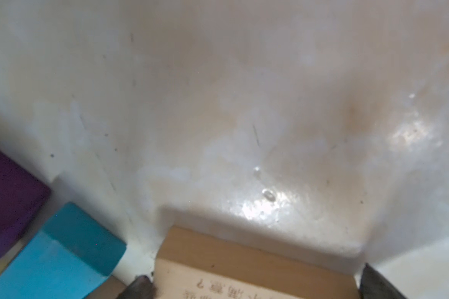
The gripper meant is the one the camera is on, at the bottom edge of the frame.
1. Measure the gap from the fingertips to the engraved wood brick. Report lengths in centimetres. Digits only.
0.5
